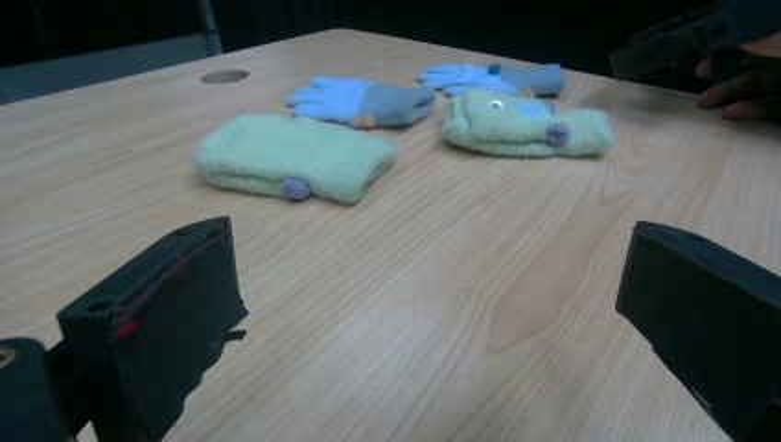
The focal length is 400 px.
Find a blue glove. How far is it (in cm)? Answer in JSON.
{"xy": [361, 104], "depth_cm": 31.9}
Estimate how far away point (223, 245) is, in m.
0.084
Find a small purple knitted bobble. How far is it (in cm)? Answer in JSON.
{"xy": [297, 190], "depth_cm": 22.4}
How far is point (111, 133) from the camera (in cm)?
31.1
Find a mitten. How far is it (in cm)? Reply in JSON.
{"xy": [275, 155], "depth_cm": 23.4}
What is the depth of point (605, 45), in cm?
46.6
